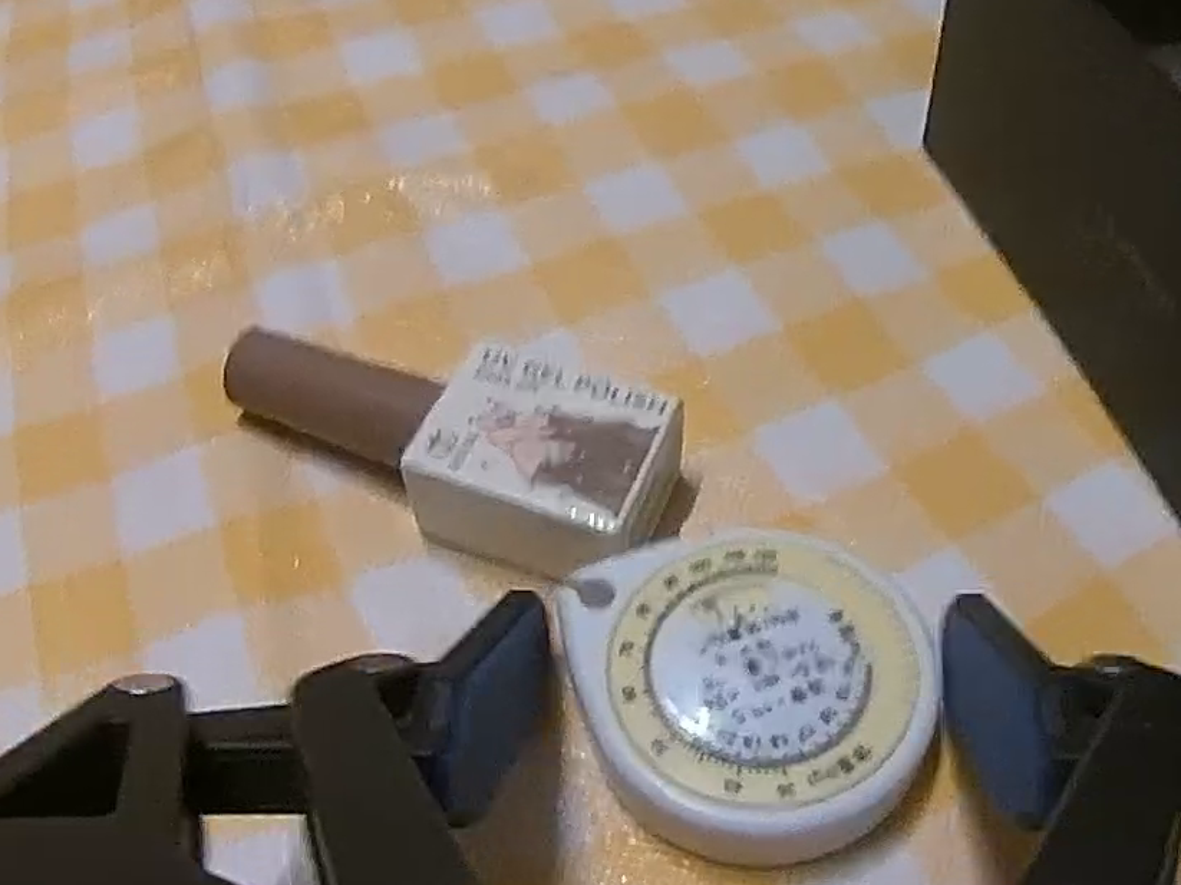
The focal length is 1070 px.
(1) Compared with panning right, does panning the camera left carry less or more chance of the brown tube blocking the middle of the view?
Solution: more
(2) In a right-to-left scan of the image, is the brown tube met after or before the midpoint?
Solution: after
